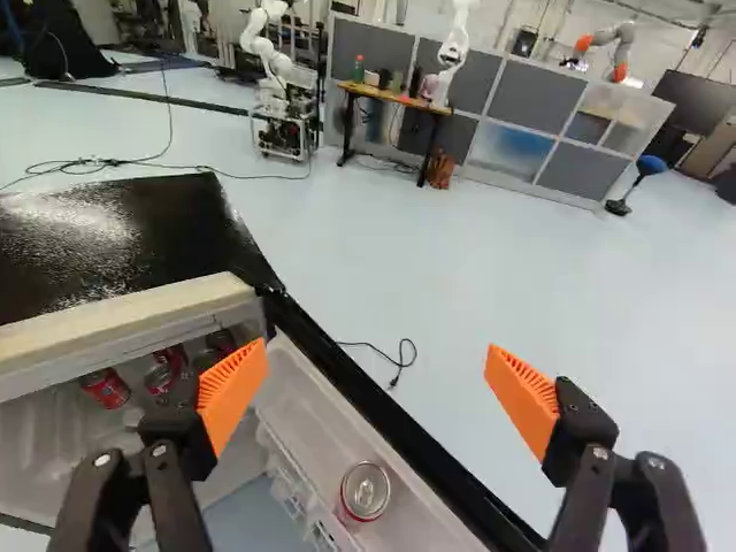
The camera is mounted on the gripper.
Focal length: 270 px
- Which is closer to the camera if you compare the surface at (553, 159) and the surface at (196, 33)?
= surface at (553, 159)
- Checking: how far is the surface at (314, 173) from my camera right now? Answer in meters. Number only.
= 2.7
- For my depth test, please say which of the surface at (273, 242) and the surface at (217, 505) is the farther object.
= surface at (273, 242)
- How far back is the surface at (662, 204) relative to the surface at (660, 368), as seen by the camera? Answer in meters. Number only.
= 2.3
